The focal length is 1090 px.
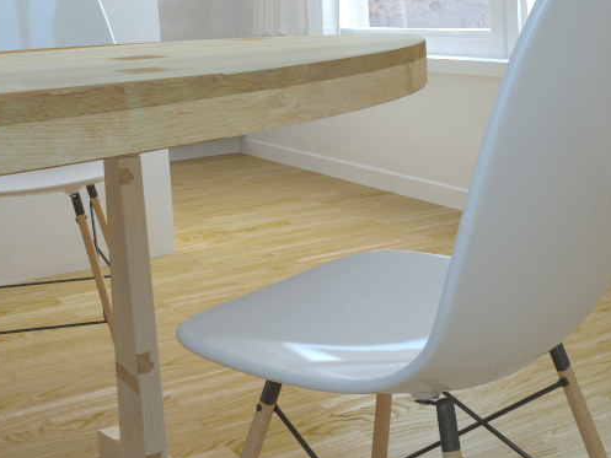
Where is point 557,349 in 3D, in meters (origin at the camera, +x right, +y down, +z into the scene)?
(0.27, 0.13, 1.16)

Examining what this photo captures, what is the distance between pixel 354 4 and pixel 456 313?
379 centimetres

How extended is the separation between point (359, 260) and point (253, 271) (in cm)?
190

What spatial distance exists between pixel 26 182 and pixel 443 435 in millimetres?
1494

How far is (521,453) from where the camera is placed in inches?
49.1

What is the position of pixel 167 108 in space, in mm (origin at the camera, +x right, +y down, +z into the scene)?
(-134, -118, 1074)

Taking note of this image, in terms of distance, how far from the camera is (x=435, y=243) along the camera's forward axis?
341cm

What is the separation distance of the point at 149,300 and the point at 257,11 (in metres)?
3.55

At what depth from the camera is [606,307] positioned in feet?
8.68

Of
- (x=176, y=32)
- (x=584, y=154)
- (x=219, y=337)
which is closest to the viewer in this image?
(x=584, y=154)

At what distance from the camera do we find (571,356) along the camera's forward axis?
2337 mm

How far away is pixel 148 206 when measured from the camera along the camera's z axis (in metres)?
3.46

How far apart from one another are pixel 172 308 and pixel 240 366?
1.92 meters

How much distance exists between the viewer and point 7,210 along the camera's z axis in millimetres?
3273

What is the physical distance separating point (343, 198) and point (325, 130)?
0.60 metres

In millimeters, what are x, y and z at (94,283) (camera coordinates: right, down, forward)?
(-604, 149, 3242)

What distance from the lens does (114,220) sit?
1621 mm

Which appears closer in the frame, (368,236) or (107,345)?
(107,345)

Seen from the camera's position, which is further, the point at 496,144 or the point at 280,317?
the point at 280,317

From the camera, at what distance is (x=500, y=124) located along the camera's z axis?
2.71ft

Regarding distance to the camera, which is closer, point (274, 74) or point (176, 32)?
point (274, 74)

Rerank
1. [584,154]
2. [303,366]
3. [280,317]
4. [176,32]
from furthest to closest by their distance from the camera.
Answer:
[176,32], [280,317], [303,366], [584,154]

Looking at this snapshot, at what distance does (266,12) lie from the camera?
478cm
